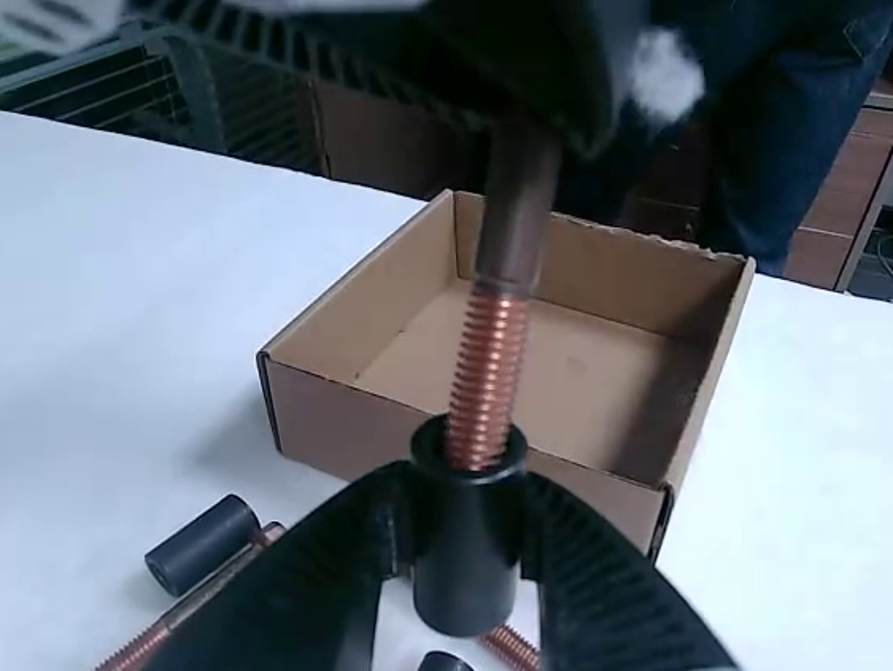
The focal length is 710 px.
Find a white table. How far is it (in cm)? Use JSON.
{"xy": [110, 271], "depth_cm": 39.6}
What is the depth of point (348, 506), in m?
0.122
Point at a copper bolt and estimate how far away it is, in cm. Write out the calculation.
Position in the image: (491, 374)
Opposite edges: (473, 469), (530, 123)
Size in pixels = sqrt((530 - 473)**2 + (469 - 123)**2) = 351 px
True size ~ 5.6 cm
Depth = focal length * true size / size in pixels = 710 * 5.6 / 351 = 11.3 cm
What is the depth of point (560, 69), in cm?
9.8
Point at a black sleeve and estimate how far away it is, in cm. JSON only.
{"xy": [466, 560], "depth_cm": 12.8}
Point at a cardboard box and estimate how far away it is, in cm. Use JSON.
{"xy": [348, 430], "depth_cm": 27.2}
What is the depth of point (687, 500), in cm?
28.6
